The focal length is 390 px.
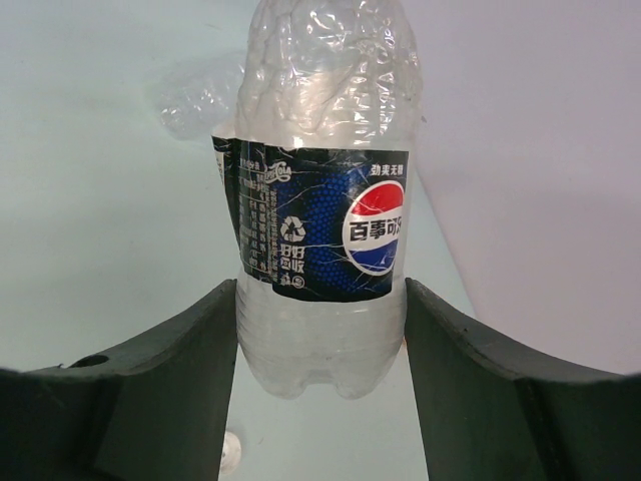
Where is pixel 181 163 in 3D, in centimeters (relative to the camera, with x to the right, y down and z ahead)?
(-14.0, -7.7, 38.2)

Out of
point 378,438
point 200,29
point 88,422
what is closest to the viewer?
point 88,422

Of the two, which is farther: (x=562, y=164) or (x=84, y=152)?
(x=562, y=164)

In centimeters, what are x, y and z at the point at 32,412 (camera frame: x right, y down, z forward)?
(-3.5, 2.1, 4.7)

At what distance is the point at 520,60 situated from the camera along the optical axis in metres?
0.62

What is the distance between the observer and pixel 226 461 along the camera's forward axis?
1.009 feet

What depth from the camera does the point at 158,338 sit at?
0.09 meters

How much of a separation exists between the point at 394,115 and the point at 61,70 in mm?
344

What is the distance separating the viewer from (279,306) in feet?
0.39

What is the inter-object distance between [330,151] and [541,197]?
0.61 metres

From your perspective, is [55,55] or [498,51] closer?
[55,55]

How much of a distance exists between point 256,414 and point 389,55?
0.31m

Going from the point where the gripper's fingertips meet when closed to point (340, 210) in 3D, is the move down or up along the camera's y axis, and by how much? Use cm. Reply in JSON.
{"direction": "up", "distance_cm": 2.6}

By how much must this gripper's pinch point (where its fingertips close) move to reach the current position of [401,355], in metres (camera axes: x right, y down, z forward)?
(0.099, 0.127, 0.351)

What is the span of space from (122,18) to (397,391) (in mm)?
510

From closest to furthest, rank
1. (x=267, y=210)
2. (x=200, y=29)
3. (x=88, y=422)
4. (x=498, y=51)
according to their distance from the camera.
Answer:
(x=88, y=422) < (x=267, y=210) < (x=200, y=29) < (x=498, y=51)

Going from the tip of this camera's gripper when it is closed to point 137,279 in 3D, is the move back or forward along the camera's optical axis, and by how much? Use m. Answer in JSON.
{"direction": "forward", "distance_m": 0.165}

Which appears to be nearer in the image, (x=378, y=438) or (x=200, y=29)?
(x=378, y=438)

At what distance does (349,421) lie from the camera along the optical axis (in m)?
0.41

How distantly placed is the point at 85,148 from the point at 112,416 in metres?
0.33

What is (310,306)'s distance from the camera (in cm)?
11.6

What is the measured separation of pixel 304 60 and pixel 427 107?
26.67 inches

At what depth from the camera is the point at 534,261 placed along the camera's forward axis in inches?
24.96

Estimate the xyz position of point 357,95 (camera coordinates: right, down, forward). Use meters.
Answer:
(0.009, -0.043, 0.115)

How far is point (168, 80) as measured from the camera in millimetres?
408

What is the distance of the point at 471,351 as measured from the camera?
3.19 inches

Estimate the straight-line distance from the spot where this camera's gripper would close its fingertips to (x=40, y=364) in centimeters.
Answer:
22.1
